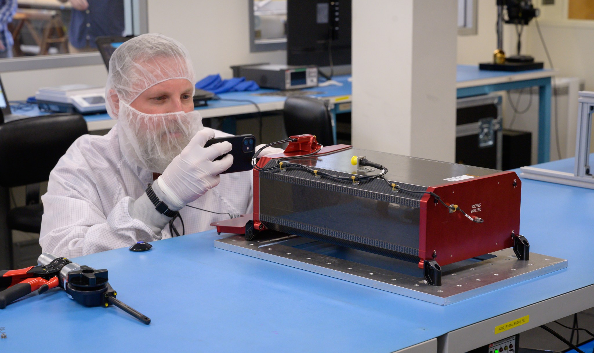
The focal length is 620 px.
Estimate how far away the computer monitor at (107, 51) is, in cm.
306.2
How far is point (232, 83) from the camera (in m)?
3.607
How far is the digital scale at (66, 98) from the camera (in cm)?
293.2
